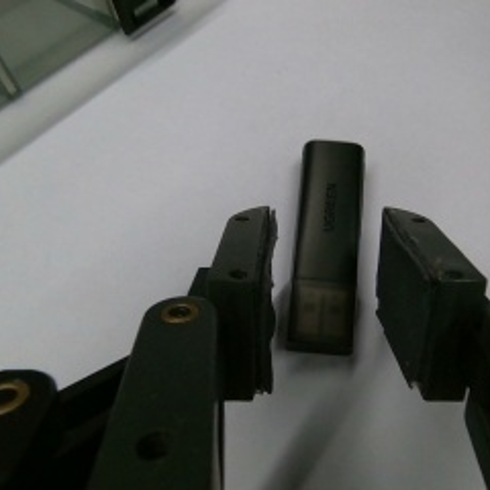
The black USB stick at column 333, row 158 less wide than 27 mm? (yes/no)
Yes.

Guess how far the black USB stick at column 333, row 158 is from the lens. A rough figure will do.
It's about 13 cm away.

